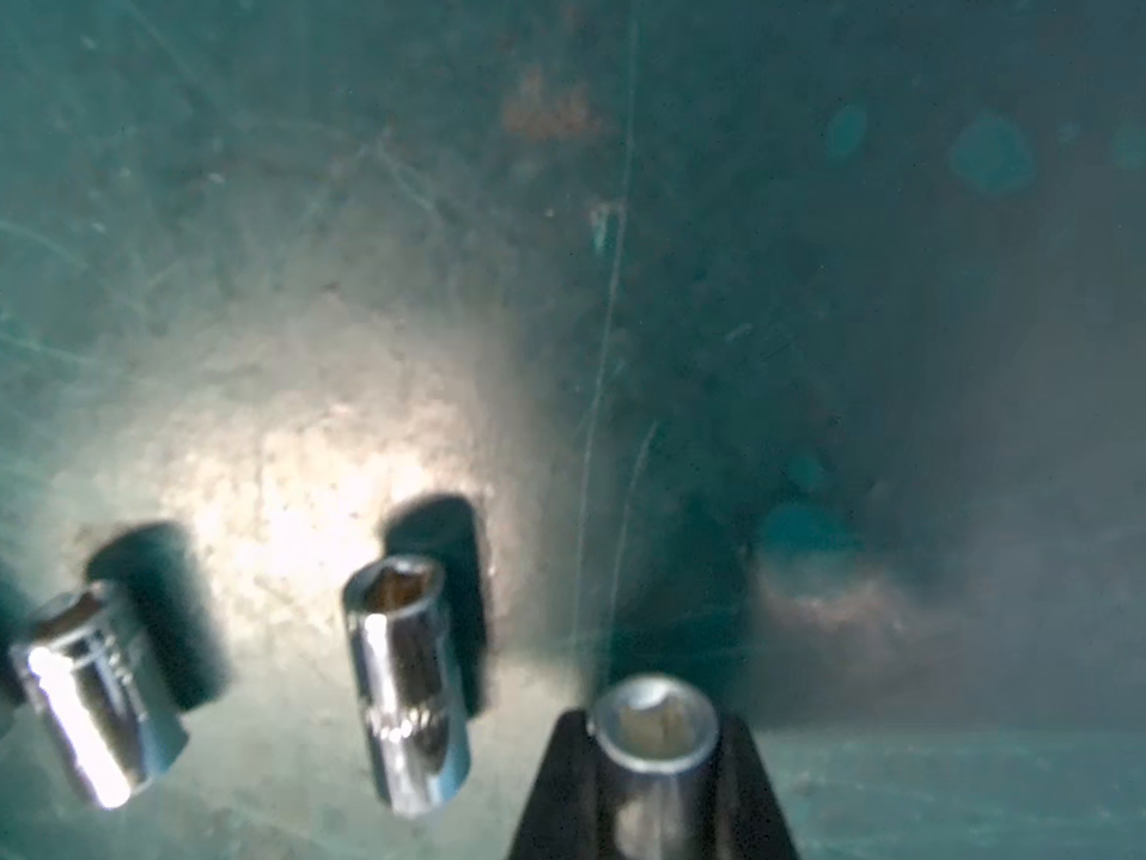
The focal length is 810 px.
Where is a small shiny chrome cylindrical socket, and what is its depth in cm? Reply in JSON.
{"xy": [396, 593], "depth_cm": 8.8}
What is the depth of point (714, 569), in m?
0.092
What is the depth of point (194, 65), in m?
0.081
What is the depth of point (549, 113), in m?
0.080
